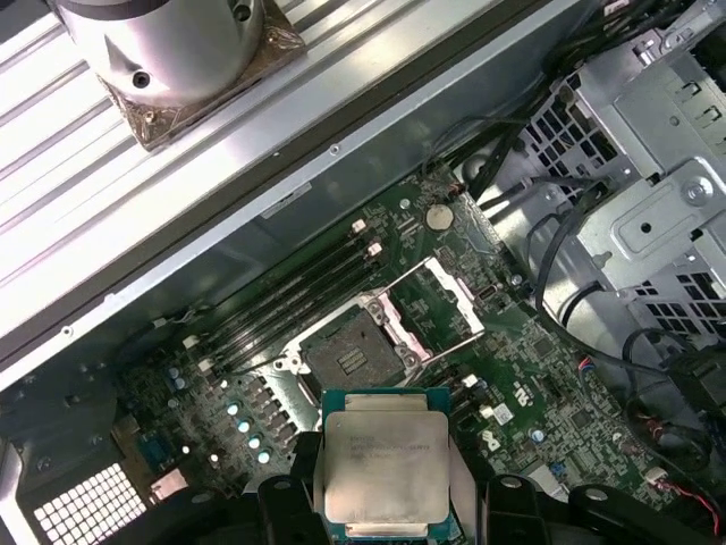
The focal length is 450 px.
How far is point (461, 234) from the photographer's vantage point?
340 millimetres

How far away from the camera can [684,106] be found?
0.852ft

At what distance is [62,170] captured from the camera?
376 millimetres

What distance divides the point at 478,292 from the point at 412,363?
72mm

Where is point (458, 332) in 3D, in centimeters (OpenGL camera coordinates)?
(7.3, -4.0, -33.4)

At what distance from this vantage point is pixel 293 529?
93 mm

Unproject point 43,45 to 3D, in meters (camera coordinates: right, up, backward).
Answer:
(-0.272, 0.199, -0.383)

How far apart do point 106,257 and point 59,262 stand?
4.0 centimetres

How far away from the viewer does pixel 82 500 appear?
0.830 feet

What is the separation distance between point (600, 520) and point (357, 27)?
0.390 meters

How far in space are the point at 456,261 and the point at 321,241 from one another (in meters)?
0.102

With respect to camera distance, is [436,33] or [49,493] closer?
[49,493]

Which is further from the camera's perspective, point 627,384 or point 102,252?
point 102,252

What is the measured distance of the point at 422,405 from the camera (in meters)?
0.163

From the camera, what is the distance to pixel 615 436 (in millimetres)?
326

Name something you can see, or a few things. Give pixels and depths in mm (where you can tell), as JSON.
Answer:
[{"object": "cpu cover", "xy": [456, 295]}, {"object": "green motherboard", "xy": [533, 397], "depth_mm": 330}]

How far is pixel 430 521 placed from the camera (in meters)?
0.153

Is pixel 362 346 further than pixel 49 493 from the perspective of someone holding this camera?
Yes
